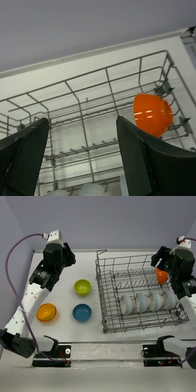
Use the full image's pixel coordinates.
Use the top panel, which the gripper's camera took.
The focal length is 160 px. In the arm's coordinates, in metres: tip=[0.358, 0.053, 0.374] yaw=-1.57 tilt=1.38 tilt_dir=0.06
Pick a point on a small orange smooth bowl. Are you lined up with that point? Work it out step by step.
Small orange smooth bowl: pixel (152, 114)
Where the gripper would land, going straight down: (121, 163)
Offset right in the picture ~ 0.088 m
Offset up in the picture ~ 0.078 m
Picture right, in the arm's axes = (cos(yaw), sin(yaw)) = (cos(-1.57), sin(-1.57)) = (0.001, -1.000)
Picture up, in the arm's axes = (-sin(yaw), cos(yaw)) = (1.000, 0.001)
Move = offset right * picture right + offset up * picture up = 0.088 * (0.001, -1.000) + 0.078 * (1.000, 0.001) = (0.078, -0.088) m
Goal = tip + move = (0.358, 0.053) + (0.078, -0.088) = (0.436, -0.035) m
Length of the move = sqrt(0.078**2 + (-0.088)**2) = 0.118 m
Lined up (within 0.02 m)? 0.118 >= 0.02, so no
